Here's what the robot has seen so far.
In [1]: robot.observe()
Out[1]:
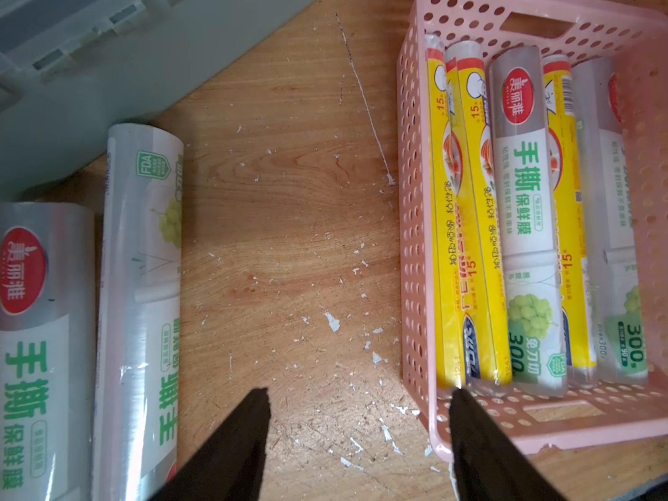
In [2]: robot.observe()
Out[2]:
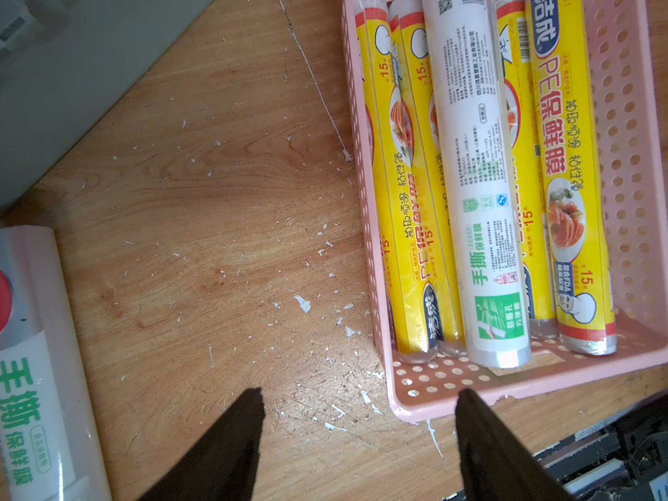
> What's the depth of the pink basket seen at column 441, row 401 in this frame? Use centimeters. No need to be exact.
20 cm
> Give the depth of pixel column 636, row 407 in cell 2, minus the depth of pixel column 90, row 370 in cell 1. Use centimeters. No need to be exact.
9 cm
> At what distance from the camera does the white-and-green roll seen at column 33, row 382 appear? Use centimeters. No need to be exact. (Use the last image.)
22 cm
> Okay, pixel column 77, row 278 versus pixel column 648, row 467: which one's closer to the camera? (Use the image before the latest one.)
pixel column 77, row 278
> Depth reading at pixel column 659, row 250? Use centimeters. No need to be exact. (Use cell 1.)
24 cm
